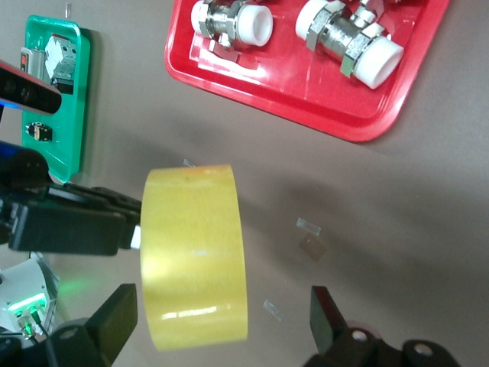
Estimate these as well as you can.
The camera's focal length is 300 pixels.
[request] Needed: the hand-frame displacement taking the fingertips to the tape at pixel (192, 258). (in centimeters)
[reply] left: 1.7 centimeters, up: 2.2 centimeters, back: 0.6 centimeters
